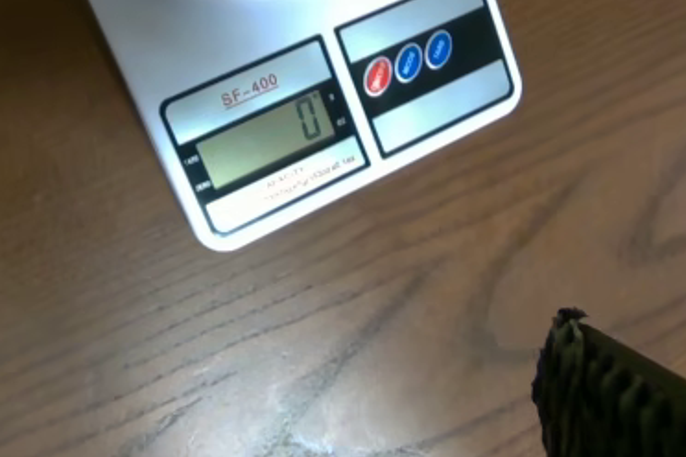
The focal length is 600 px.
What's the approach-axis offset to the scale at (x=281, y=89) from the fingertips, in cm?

14

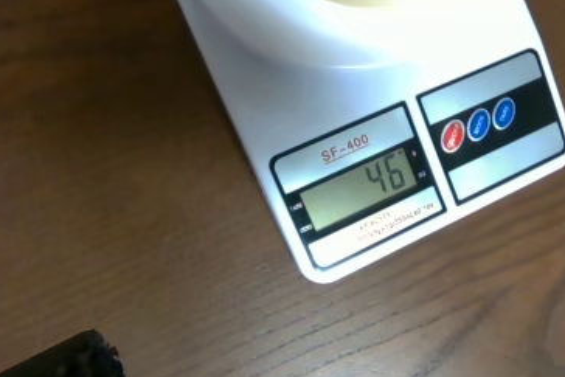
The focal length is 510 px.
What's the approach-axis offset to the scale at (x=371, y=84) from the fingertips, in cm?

15

